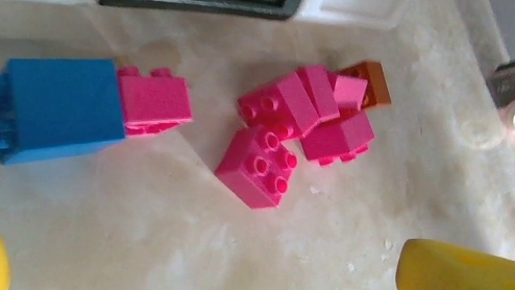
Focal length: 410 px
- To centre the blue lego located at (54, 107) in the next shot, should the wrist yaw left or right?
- Left
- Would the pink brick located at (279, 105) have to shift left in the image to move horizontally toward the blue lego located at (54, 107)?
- Yes
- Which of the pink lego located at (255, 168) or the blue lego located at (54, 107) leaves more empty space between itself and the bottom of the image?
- The blue lego
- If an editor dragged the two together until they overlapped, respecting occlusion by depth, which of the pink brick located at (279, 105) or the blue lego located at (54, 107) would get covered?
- The pink brick
